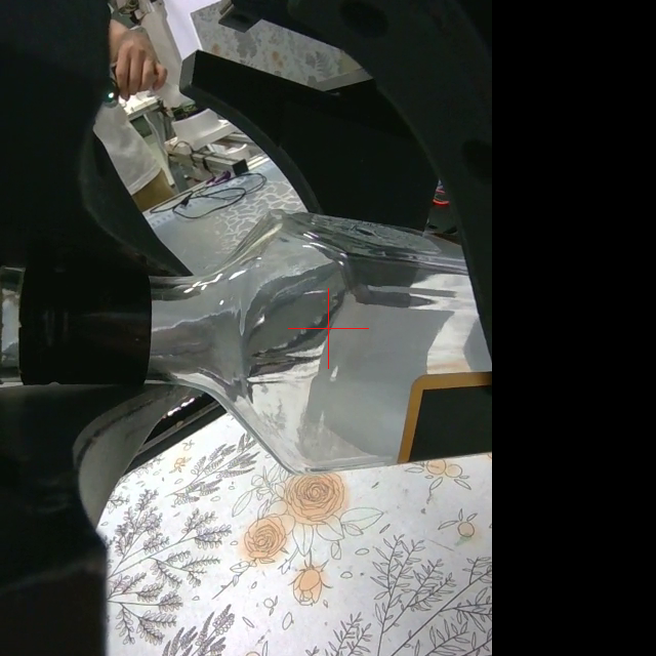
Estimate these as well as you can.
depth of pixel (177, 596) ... 26.2 cm
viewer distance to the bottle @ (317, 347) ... 11.2 cm
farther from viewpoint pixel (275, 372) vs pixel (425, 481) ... pixel (425, 481)
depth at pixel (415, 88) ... 7.3 cm
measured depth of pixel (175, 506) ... 31.3 cm
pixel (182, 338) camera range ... 11.4 cm
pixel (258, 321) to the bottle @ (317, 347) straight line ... 1.6 cm
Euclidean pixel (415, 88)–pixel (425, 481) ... 24.9 cm
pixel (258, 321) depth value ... 11.5 cm
